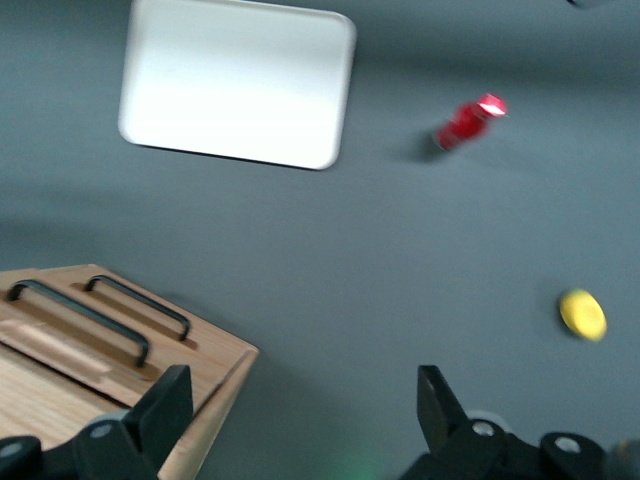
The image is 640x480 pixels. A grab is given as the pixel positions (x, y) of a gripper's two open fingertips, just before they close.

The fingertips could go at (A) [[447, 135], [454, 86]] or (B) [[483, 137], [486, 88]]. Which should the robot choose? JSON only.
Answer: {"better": "B", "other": "misses"}

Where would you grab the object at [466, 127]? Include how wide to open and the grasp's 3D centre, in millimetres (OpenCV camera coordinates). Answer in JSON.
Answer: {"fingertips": [[467, 98], [490, 131]], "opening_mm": 54, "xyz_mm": [206, -168, 512]}

